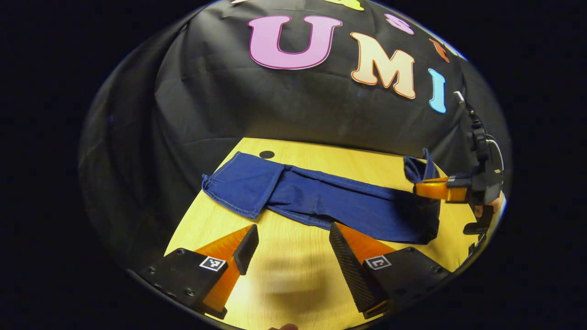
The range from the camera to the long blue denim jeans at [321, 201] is 30.0 centimeters.
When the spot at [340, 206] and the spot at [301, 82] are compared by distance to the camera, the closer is the spot at [340, 206].
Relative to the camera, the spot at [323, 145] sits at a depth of 53.0 centimeters.
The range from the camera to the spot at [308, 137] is 51.7 centimeters.
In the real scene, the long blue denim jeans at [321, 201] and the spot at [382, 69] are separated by 53.3 centimeters, point to point.
